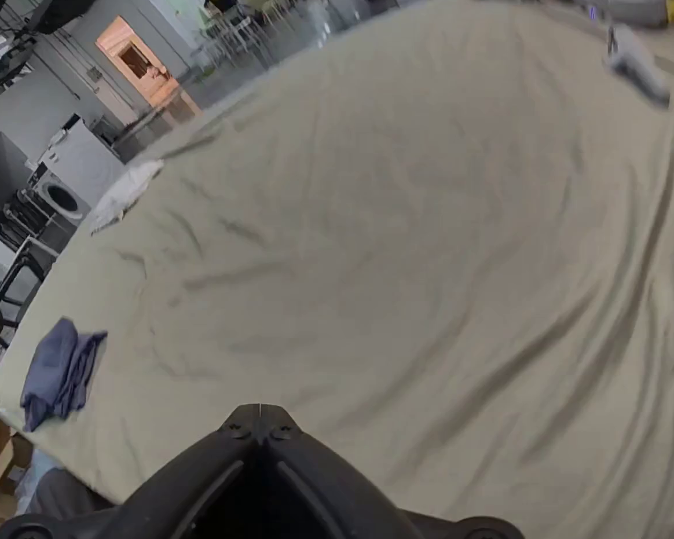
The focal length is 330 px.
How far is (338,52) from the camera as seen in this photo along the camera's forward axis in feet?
2.35

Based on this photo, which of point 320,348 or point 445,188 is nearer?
point 320,348

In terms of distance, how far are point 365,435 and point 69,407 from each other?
0.46 metres

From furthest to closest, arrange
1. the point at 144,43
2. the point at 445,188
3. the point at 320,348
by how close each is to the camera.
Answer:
the point at 144,43
the point at 445,188
the point at 320,348

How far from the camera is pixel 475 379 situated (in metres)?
0.21

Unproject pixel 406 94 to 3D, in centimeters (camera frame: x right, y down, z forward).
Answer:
(11.5, -25.9, 44.8)

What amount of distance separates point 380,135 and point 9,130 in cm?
829.0

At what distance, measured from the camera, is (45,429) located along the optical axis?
34.9 centimetres

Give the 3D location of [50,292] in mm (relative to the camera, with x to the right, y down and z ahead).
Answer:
(-883, 77, 751)

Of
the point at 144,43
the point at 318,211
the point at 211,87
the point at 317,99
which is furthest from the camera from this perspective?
the point at 144,43

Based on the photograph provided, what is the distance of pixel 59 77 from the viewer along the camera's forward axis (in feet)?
15.88

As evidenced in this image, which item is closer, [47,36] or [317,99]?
[317,99]

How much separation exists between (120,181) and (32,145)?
7.37 meters

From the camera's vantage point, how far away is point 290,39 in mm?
3578

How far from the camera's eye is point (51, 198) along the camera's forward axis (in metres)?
2.11

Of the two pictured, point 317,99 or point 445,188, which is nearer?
point 445,188

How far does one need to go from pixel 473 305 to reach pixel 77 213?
10.383 ft

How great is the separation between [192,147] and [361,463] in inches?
32.73

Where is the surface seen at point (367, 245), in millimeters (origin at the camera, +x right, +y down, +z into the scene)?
(29, -23, 316)

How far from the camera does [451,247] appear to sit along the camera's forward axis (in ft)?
0.90

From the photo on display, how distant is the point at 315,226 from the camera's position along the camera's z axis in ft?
1.19

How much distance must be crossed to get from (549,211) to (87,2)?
8.46m

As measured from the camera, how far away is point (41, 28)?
3.38m
